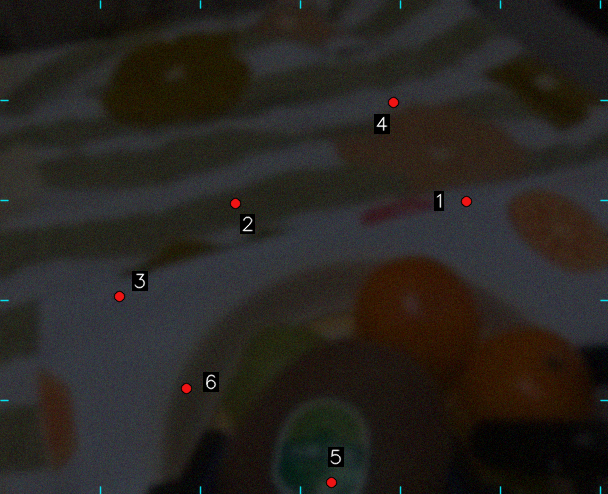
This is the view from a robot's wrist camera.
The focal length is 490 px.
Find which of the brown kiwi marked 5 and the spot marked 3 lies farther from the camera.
I think the spot marked 3.
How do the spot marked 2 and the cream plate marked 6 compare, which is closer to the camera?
The cream plate marked 6 is closer to the camera.
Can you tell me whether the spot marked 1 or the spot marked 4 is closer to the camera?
The closer one is the spot marked 1.
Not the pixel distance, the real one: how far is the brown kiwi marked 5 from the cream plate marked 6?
I get 13.6 centimetres.
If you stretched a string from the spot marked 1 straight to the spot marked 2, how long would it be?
Somewhere around 33.9 centimetres.
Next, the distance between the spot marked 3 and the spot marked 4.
My estimate is 59.4 centimetres.
